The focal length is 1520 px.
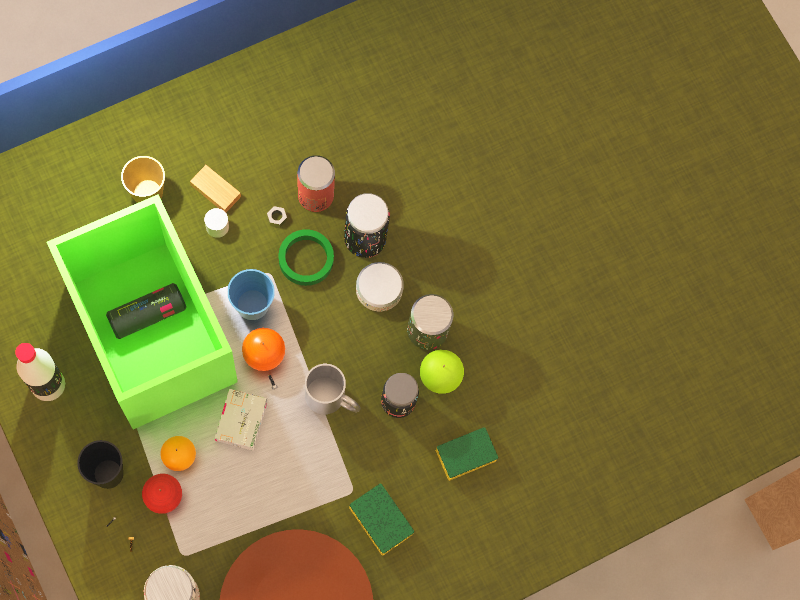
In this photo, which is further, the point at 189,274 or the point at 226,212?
the point at 226,212

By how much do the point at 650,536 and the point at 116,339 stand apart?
1502 mm

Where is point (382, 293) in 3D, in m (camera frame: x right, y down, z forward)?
(-0.031, -0.012, 2.727)

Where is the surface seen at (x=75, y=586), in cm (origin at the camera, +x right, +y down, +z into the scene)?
(-55.0, 48.6, 258.5)

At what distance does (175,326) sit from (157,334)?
0.035 m

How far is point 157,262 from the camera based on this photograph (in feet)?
9.025

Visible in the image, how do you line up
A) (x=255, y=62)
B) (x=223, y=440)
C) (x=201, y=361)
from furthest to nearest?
(x=255, y=62) > (x=223, y=440) > (x=201, y=361)

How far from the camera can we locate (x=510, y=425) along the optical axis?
2708mm

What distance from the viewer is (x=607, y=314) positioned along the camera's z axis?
2.777 meters

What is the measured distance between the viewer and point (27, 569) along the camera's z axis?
3390mm

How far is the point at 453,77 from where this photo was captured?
2.892 m

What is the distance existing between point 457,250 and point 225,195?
0.435 metres

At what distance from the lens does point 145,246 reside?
2724mm

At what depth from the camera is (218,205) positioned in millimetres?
2774

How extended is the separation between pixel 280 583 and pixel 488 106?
967 millimetres

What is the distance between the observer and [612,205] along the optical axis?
9.310ft

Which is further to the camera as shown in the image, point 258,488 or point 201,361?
point 258,488
